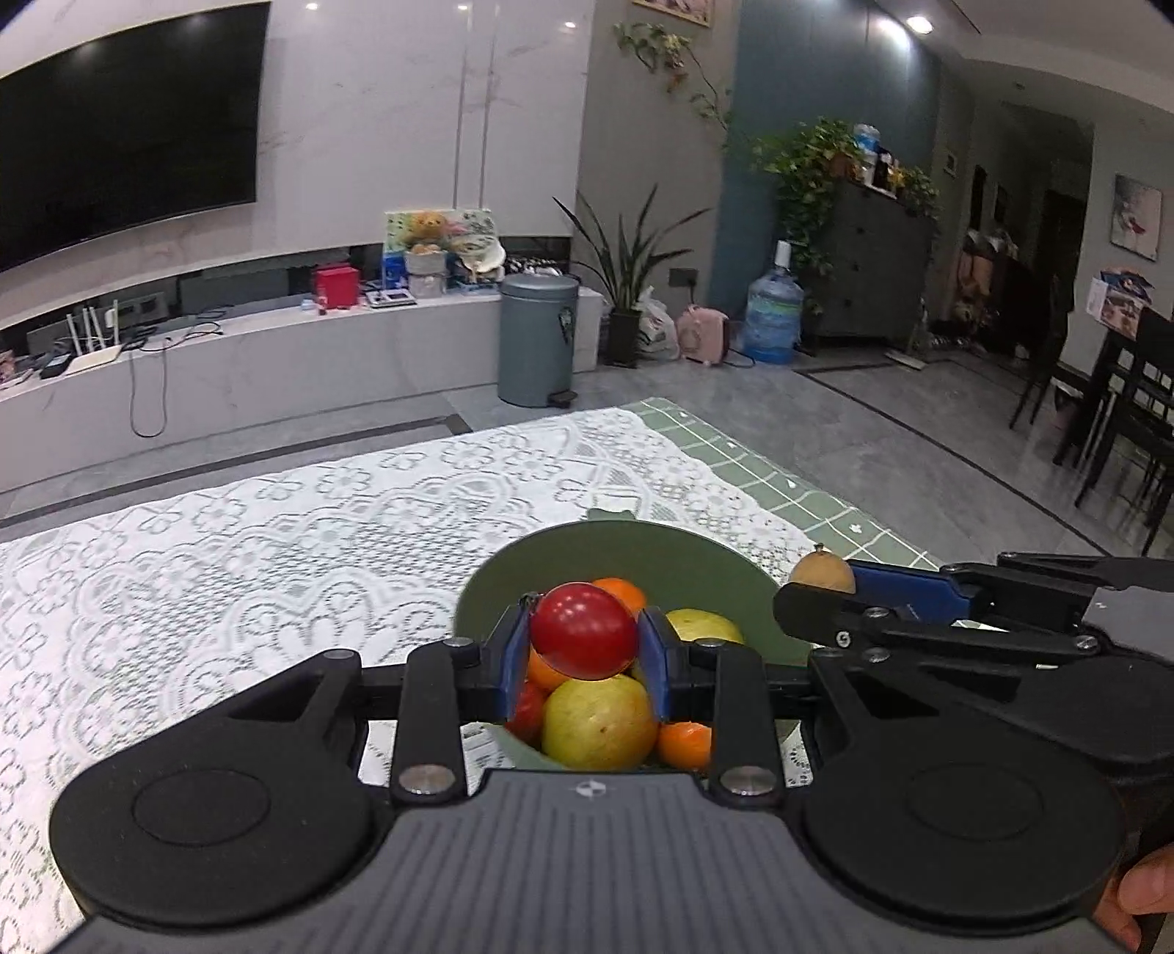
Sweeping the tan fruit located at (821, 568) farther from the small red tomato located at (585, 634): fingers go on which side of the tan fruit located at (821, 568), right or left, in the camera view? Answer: Left.
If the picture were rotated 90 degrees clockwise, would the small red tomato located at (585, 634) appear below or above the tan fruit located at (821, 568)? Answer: Above.
